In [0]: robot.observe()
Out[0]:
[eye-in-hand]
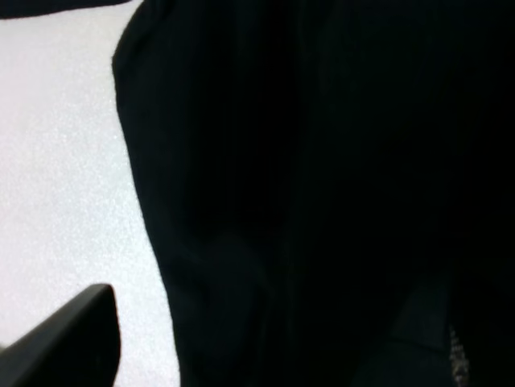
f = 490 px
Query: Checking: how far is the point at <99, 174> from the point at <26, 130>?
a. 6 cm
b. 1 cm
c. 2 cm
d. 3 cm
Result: d. 3 cm
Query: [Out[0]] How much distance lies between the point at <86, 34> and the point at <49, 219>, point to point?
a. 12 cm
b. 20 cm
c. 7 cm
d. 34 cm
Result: c. 7 cm
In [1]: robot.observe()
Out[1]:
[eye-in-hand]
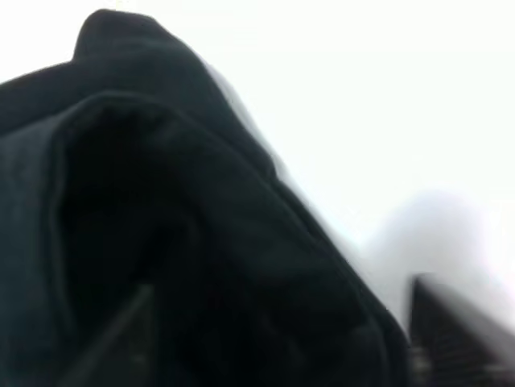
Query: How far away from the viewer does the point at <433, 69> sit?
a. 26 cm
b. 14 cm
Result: a. 26 cm
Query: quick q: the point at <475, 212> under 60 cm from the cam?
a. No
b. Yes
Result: b. Yes
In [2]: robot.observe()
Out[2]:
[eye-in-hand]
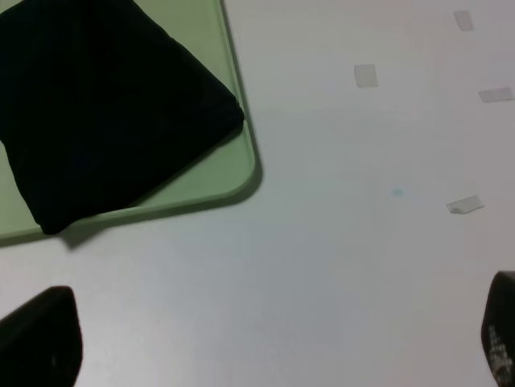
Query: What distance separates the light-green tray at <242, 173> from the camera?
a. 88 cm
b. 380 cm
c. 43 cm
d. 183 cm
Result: c. 43 cm
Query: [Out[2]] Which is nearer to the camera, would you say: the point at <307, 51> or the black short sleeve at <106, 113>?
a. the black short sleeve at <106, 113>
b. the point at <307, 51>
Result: a. the black short sleeve at <106, 113>
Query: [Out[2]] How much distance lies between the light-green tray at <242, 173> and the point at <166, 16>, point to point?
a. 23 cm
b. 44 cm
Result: a. 23 cm
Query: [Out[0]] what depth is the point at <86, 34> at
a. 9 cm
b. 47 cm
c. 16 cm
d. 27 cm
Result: c. 16 cm
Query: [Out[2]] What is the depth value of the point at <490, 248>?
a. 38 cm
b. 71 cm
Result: a. 38 cm
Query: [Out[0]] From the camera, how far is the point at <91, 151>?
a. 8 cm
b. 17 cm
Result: b. 17 cm
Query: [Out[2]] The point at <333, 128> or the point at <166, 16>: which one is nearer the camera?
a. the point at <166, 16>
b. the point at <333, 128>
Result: b. the point at <333, 128>
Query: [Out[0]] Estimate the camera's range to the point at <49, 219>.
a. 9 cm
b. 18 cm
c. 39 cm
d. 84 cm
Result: b. 18 cm
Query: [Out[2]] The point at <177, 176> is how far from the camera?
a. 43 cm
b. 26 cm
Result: a. 43 cm
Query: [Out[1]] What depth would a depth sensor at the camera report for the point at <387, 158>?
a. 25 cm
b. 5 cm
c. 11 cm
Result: a. 25 cm
